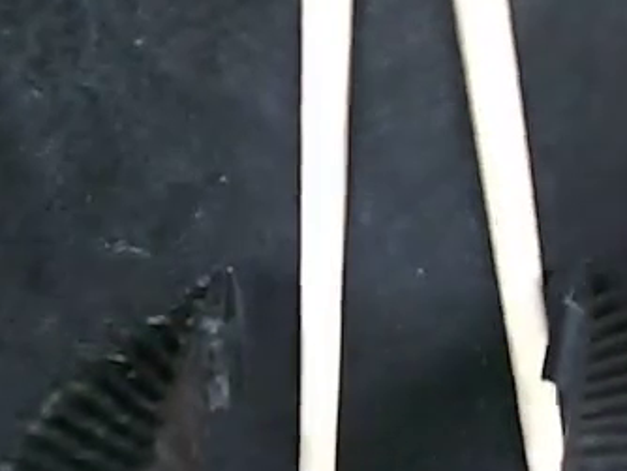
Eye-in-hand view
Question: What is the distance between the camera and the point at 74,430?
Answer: I'd say 3.8 in.

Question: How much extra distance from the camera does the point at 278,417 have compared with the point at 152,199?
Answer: Just about 0.8 in.

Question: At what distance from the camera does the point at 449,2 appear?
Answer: Estimated at 4.2 in.

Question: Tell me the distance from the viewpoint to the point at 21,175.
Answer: 4.7 in from the camera.

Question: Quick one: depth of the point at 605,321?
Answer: Maybe 4.3 in.

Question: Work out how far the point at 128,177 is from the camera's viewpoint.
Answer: It's 4.7 in away.

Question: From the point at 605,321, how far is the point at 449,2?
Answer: Roughly 1.8 in in a straight line.

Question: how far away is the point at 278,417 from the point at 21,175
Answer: I'd say 2.2 in.

